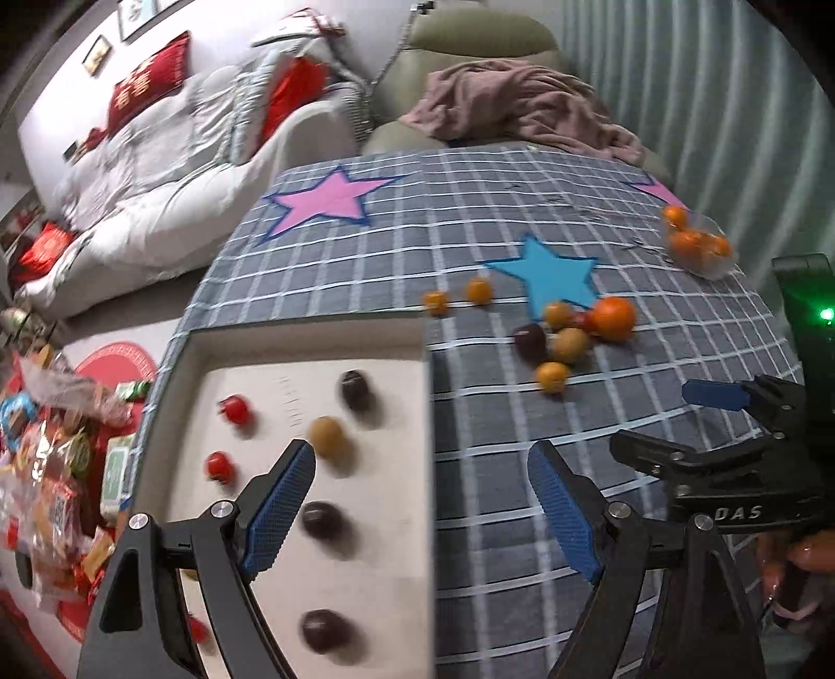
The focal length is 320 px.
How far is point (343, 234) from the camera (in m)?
0.35
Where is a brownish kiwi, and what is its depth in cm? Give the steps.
Location: (327, 438)
Edge pixels: (317, 418), (338, 459)
Size in the image = √((338 − 317)² + (459 − 418)²) = 46 px
True size ≈ 2.7 cm
Depth = focal length × true size ÷ size in the image = 320 × 2.7 ÷ 46 = 18.8 cm
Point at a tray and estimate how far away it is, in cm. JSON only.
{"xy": [312, 347], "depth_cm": 24.0}
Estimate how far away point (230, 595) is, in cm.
4.3
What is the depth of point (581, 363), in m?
0.23
